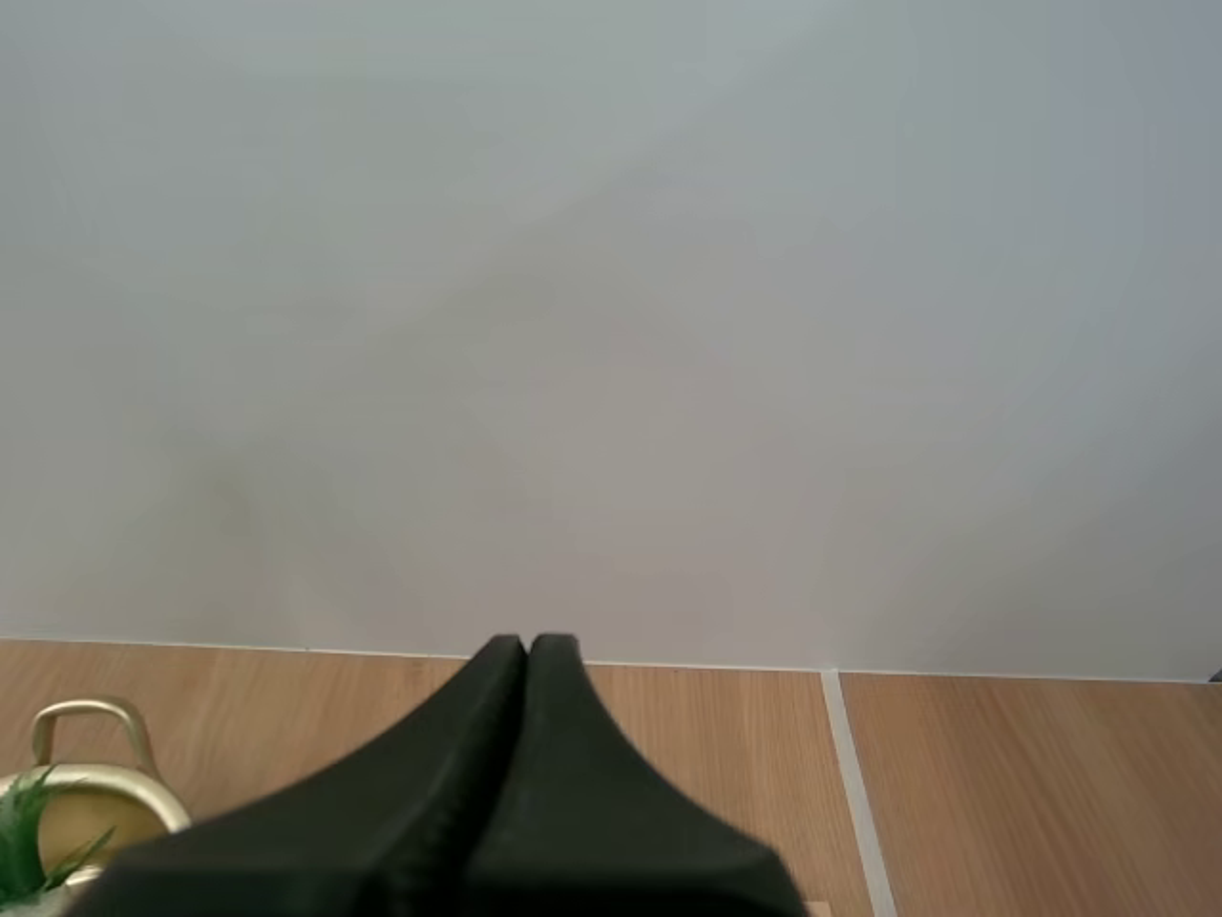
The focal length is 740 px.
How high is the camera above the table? 418 millimetres
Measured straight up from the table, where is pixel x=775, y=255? 298 millimetres
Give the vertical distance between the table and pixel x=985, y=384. 239 millimetres
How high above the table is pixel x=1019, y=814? 0 millimetres
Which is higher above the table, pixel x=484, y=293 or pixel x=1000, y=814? Pixel x=484, y=293
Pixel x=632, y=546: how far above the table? 119 millimetres
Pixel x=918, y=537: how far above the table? 134 millimetres
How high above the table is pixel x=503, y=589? 75 millimetres
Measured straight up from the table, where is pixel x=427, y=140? 338 millimetres
